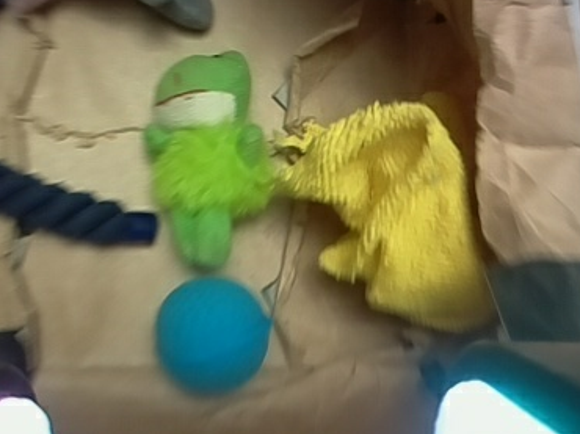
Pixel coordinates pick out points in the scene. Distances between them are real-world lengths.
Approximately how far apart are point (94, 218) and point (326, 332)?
0.333 feet

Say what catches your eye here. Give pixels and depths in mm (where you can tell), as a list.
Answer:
- rumpled yellow cloth [400, 212]
- blue ball [215, 334]
- green frog plush [203, 152]: 178 mm

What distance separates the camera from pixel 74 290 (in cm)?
19.2

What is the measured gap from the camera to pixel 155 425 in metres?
0.19

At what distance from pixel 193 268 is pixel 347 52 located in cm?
10.7

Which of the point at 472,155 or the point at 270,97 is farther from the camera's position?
the point at 270,97

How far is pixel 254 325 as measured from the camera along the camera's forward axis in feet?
0.58

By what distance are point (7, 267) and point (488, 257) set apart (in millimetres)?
167

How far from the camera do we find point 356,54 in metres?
0.21

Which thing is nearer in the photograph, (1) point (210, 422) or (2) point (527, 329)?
(2) point (527, 329)

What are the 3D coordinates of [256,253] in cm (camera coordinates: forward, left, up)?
(20.7, 1.3, -1.4)

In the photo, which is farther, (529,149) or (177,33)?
(177,33)

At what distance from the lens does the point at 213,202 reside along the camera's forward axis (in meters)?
0.18

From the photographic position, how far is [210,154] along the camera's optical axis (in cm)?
17.8

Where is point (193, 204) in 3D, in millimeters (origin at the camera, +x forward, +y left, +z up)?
(180, 33, 4)

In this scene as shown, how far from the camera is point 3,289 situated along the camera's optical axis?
0.614 ft

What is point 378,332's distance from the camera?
0.21 metres

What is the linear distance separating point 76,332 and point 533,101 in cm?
17.0
